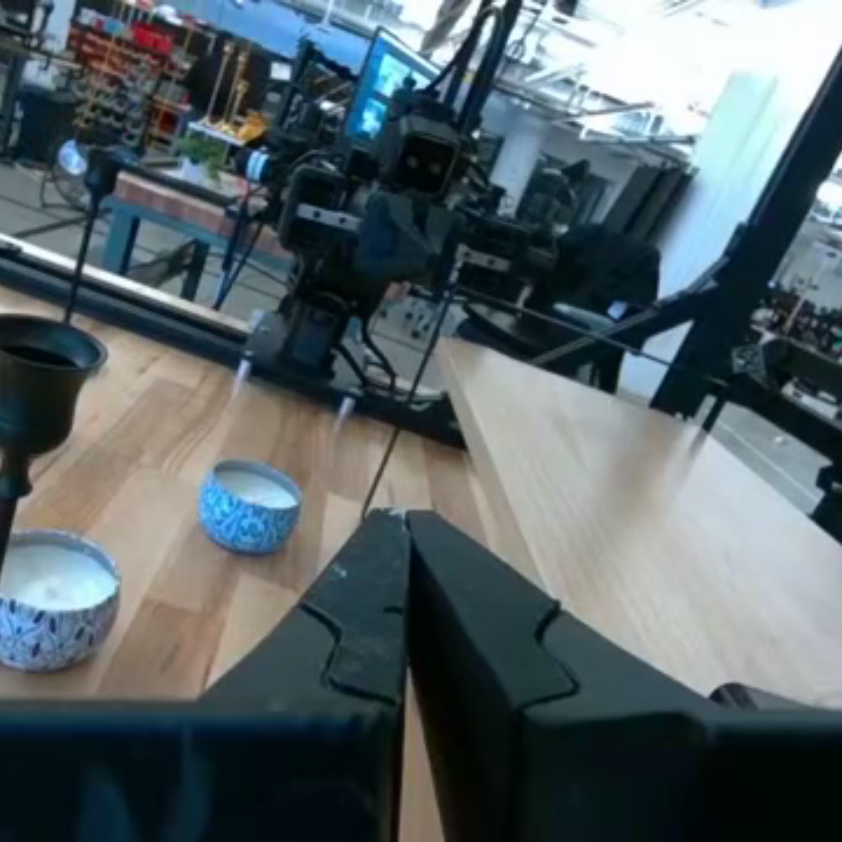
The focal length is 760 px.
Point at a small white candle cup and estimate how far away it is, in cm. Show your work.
Position in the image: (59, 576)
Opposite edges: (41, 669), (72, 535)
Size in pixels = √((72 - 41)² + (669 - 535)²) = 138 px
True size ≈ 6.3 cm
Distance = focal length × true size / size in pixels = 760 × 6.3 / 138 = 34.7 cm
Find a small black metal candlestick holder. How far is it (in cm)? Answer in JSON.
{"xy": [43, 354], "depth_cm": 20.0}
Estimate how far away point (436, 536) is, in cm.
9.4
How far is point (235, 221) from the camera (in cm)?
182.9
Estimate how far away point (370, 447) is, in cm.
69.4
